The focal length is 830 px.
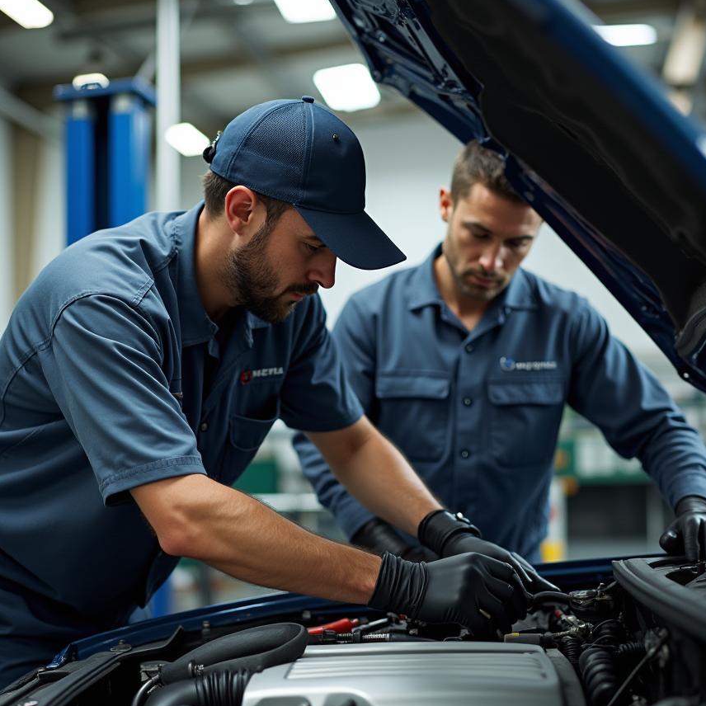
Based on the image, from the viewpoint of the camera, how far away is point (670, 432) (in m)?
1.99

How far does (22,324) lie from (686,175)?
108cm

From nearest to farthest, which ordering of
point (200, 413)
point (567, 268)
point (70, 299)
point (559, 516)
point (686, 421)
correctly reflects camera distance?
point (70, 299), point (200, 413), point (686, 421), point (559, 516), point (567, 268)

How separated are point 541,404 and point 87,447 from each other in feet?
4.16

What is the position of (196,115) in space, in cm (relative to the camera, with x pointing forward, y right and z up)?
(829, -154, 234)

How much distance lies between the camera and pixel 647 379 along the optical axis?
207cm

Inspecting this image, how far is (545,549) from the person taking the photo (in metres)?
5.26

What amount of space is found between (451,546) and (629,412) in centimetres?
71

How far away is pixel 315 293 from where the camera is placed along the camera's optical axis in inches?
65.4

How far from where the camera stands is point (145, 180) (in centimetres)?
303

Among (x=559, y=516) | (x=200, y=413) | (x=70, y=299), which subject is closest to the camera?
(x=70, y=299)

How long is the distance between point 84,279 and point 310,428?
2.40 ft

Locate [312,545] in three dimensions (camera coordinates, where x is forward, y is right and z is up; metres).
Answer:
(1.24, -0.06, -0.29)

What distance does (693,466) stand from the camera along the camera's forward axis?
1872 mm

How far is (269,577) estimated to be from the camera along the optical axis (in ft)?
4.06

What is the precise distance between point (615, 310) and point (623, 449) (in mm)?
5973

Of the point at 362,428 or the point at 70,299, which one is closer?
the point at 70,299

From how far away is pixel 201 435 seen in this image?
1674 mm

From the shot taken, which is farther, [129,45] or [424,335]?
[129,45]

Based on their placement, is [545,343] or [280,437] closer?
[545,343]

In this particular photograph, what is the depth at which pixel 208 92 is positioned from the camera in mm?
7909

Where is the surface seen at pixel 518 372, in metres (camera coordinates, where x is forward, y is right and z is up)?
(2.17, 0.43, -0.05)

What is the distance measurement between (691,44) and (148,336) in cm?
617
